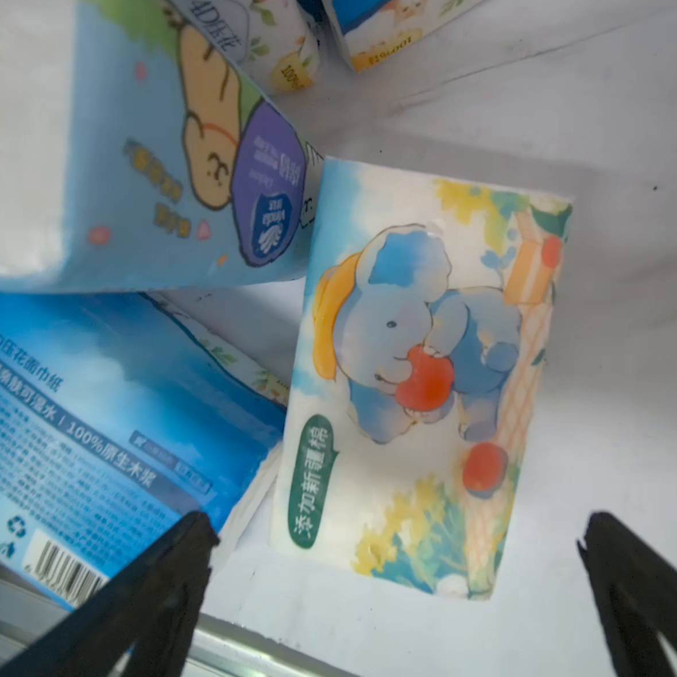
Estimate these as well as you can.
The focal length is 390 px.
the elephant-printed tissues span across: 3.3 in
the elephant-printed tissues overall length: 5.2 in
the elephant-printed tissues camera distance: 5.2 in
